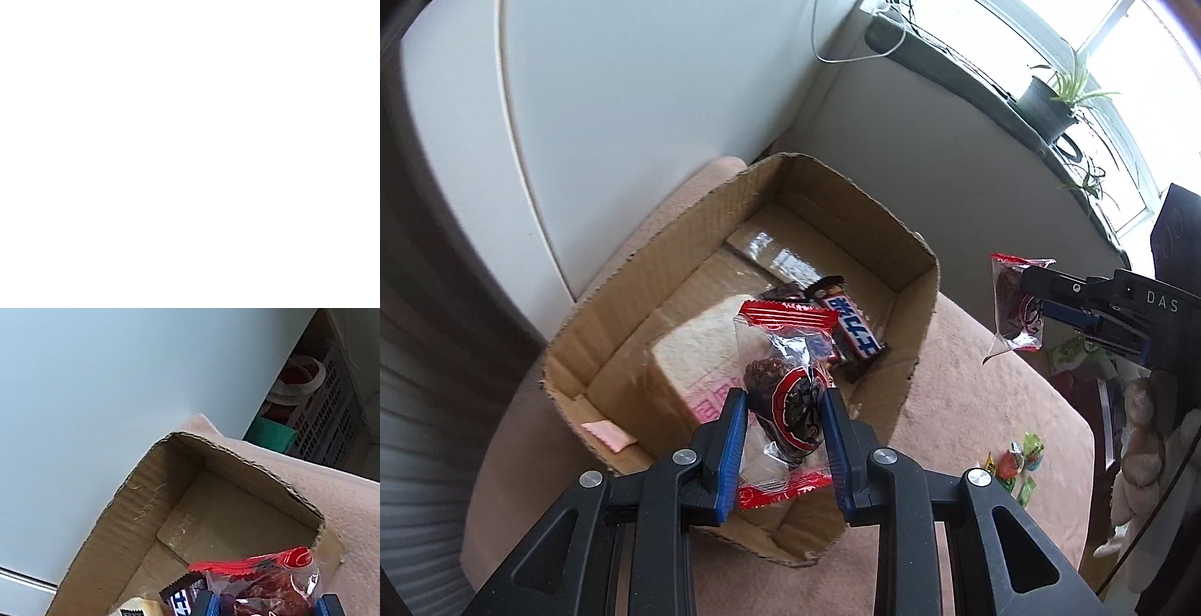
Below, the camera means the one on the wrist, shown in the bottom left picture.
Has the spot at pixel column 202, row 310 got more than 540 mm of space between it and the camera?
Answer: no
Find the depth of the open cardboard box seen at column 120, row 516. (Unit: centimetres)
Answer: approx. 31.1 cm
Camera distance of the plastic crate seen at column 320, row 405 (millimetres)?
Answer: approx. 708 mm
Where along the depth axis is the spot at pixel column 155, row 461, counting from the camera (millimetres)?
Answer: approx. 311 mm
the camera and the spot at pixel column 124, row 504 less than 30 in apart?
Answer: yes
